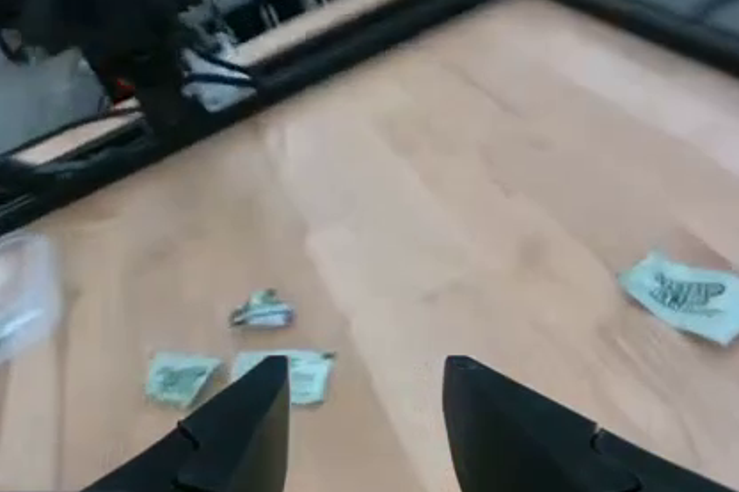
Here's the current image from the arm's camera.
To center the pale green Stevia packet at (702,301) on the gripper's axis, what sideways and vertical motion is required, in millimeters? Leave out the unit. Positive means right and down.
175, 49
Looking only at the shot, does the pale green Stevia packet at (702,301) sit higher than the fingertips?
yes
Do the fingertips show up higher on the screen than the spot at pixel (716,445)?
yes
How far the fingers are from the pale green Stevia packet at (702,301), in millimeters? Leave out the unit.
238
